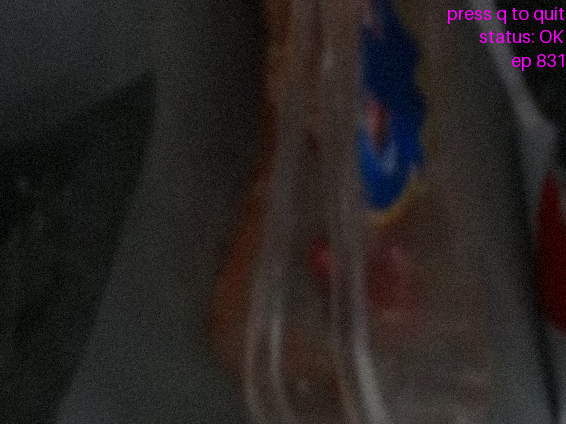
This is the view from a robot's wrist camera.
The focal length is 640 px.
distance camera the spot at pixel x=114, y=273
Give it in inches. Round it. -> 5 inches
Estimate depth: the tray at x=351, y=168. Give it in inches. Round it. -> 6 inches
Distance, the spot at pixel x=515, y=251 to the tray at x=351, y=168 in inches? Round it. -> 11 inches
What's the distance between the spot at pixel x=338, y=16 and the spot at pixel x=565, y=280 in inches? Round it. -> 11 inches
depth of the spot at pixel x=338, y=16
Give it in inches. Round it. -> 6 inches
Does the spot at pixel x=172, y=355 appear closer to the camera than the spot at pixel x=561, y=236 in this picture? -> yes
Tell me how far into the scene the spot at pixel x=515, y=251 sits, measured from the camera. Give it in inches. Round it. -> 15 inches
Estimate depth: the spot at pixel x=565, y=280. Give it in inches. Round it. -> 15 inches
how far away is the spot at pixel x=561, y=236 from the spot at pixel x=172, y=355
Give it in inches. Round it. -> 12 inches
